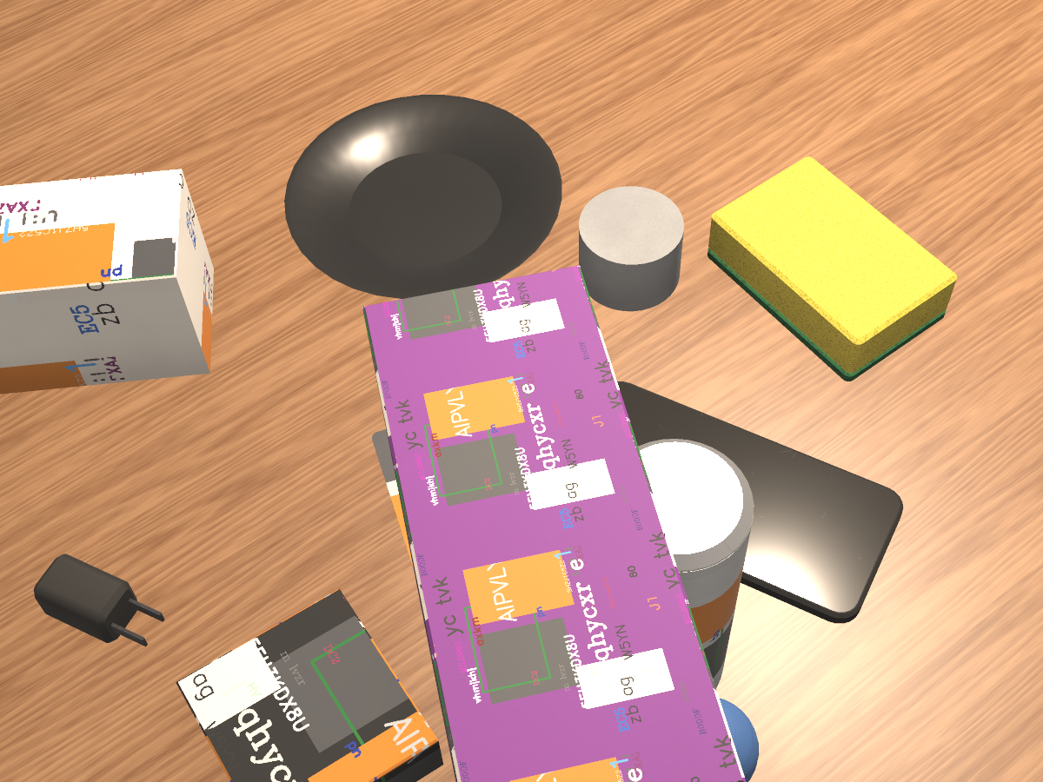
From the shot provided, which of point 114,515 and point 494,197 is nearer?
point 114,515

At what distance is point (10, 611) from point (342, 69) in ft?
1.185

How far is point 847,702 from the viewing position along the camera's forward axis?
0.586m

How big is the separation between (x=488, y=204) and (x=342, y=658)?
27.3 centimetres

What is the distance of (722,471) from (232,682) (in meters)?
0.219

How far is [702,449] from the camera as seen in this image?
0.501 metres

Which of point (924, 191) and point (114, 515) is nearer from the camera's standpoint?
point (114, 515)

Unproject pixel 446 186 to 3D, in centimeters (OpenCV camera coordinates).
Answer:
(-4.0, -10.8, 75.6)

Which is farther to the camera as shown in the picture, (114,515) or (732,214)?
(732,214)

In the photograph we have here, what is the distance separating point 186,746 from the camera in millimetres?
584

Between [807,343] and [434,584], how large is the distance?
0.374 metres

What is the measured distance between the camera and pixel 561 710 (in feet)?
1.108

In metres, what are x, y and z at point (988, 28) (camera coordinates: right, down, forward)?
(0.268, -0.208, 0.820)

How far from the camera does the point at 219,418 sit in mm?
679

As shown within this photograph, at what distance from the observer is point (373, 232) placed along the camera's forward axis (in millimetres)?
739

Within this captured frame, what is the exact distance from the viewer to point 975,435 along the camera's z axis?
2.164ft

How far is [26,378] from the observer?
0.682 meters
